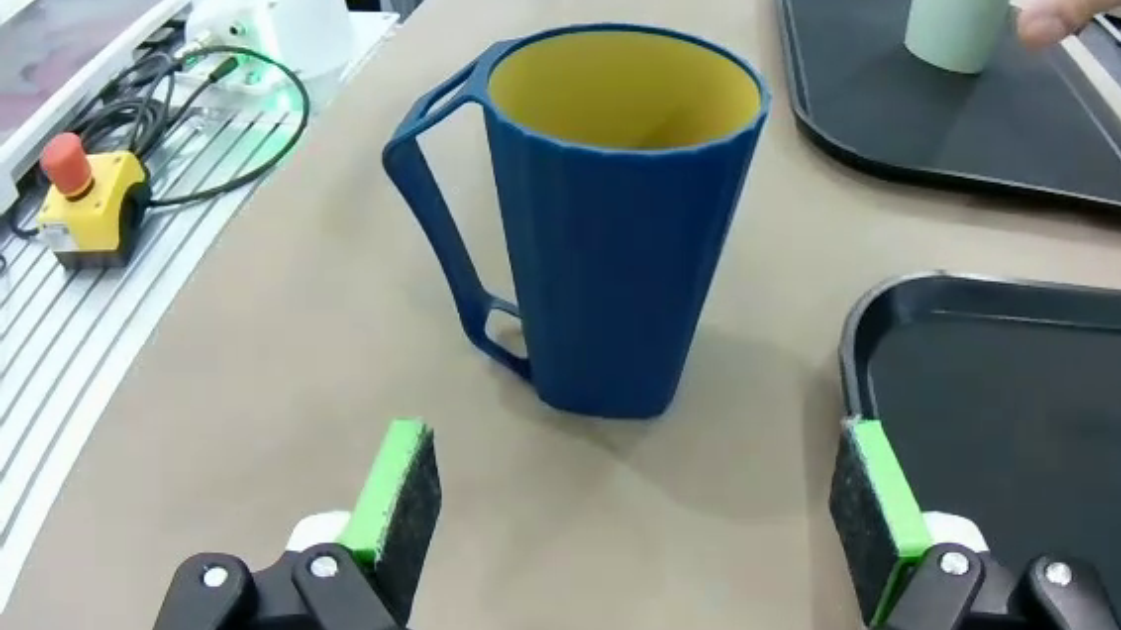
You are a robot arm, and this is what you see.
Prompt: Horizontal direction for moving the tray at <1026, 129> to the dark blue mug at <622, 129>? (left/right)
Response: left

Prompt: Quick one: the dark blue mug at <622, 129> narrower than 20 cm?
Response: yep

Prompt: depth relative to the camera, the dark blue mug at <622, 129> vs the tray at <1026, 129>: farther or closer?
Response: closer

